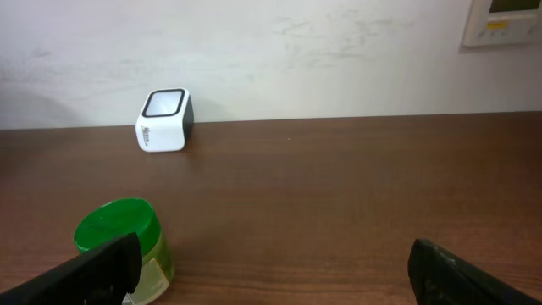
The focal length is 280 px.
the green-lidded jar at pixel (124,216) range from camera = 9.6 inches.
